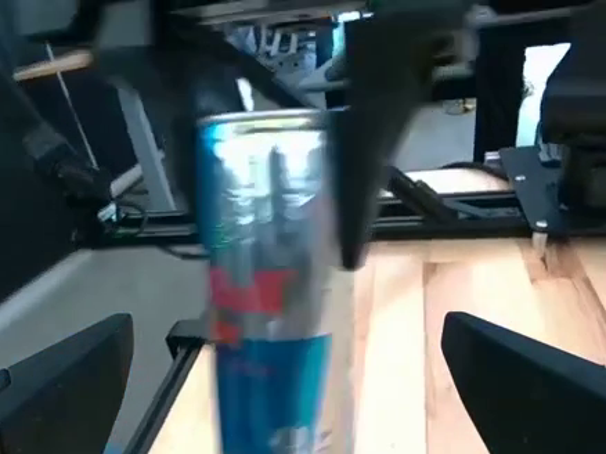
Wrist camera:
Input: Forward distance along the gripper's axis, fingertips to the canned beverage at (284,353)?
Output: 0.7in
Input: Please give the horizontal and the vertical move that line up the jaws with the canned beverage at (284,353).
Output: 0.0in to the left, then 0.8in down
